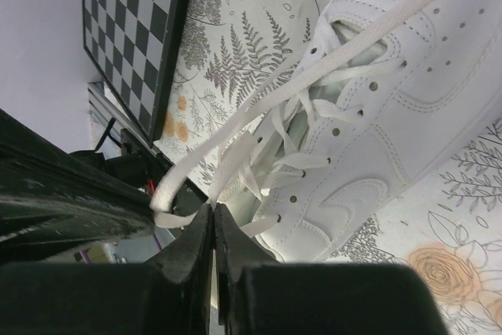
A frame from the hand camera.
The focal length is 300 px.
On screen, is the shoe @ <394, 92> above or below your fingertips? above
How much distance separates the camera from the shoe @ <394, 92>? 5.4 inches
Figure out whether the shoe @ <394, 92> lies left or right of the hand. right
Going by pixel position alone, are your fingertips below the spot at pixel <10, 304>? no
